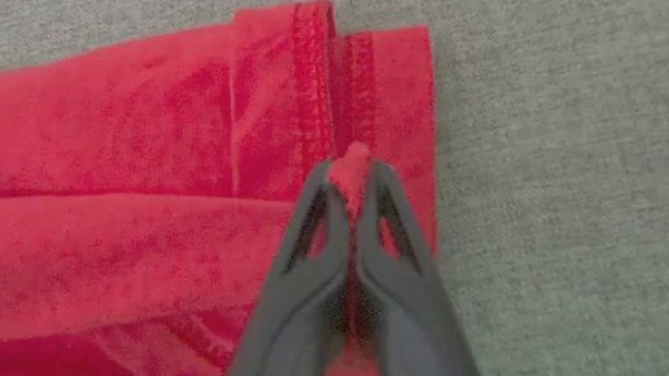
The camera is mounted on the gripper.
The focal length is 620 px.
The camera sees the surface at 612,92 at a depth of 13 cm.
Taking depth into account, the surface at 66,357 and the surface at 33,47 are 8 cm apart.
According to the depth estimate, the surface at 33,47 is 16 cm from the camera.
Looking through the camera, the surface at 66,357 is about 14 cm away.
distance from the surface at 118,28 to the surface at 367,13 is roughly 6 cm
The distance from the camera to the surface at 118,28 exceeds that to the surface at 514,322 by 3 cm.
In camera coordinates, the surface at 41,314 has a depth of 14 cm.
